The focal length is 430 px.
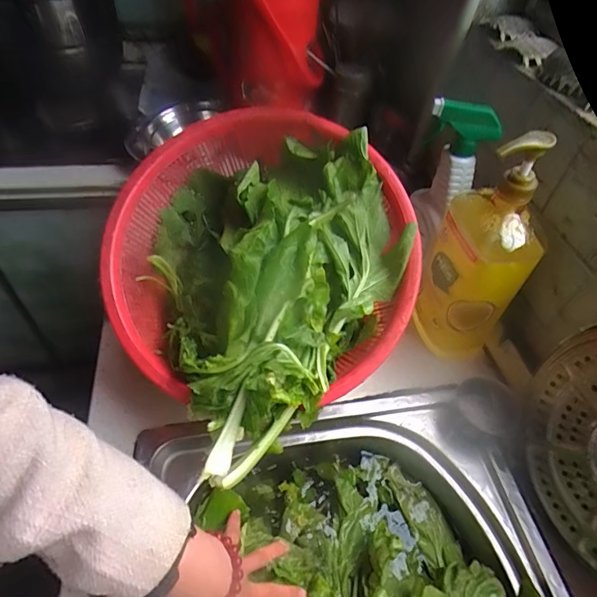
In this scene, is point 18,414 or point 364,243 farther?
point 364,243

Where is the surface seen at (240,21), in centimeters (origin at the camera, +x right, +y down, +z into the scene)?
(-9.8, -46.6, 72.8)

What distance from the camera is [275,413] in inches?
15.96

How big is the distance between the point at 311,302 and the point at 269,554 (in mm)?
282

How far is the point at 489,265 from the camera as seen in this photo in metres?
0.466

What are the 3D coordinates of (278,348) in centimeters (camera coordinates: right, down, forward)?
(-1.8, 4.4, 38.4)

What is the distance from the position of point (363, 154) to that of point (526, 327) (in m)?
0.297

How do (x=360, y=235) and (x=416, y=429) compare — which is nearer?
(x=360, y=235)

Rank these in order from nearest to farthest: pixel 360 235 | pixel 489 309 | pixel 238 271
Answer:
pixel 238 271
pixel 360 235
pixel 489 309

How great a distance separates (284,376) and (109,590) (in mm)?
201

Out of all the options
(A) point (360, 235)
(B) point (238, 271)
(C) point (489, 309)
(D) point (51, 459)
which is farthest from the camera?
(C) point (489, 309)

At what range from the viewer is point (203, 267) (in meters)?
0.516

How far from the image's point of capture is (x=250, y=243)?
0.409 m

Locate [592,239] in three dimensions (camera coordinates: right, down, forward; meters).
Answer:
(0.305, -0.061, 0.450)

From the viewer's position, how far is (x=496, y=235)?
459 mm

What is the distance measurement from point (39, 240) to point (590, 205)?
99.5cm

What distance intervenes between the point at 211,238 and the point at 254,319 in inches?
5.97

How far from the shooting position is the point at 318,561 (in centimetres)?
48.3

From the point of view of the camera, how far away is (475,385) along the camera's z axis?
0.546 m

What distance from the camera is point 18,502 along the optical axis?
0.871 feet

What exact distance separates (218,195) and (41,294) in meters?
0.729

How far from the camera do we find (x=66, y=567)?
29.8 centimetres

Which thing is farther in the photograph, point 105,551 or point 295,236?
point 295,236
